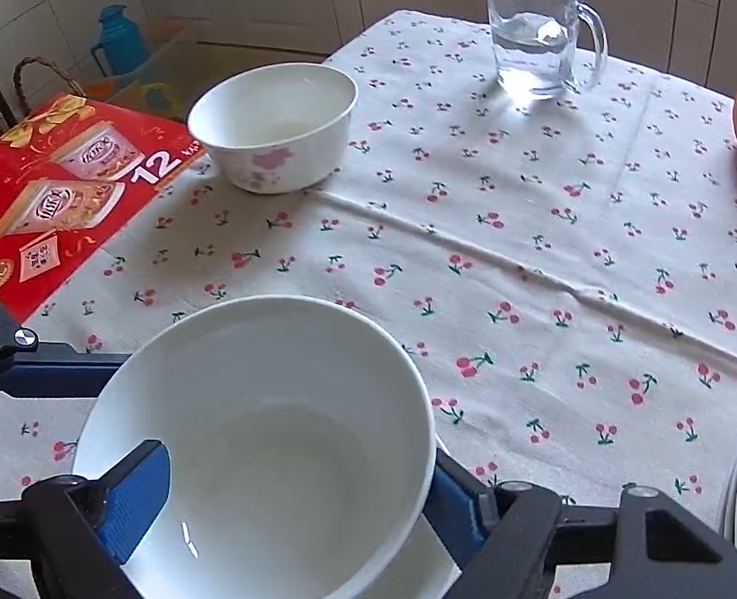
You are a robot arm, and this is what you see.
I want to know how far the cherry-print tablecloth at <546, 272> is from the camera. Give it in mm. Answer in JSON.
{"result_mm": 309}

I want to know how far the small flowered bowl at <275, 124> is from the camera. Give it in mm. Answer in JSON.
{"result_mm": 395}

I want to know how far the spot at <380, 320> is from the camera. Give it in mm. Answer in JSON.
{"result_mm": 299}

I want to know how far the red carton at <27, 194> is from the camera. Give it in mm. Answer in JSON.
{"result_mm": 470}

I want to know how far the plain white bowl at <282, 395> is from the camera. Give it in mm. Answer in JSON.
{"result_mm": 163}

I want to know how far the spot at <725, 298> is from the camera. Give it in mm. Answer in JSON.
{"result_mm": 286}

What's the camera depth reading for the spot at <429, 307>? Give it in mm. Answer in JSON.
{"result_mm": 301}

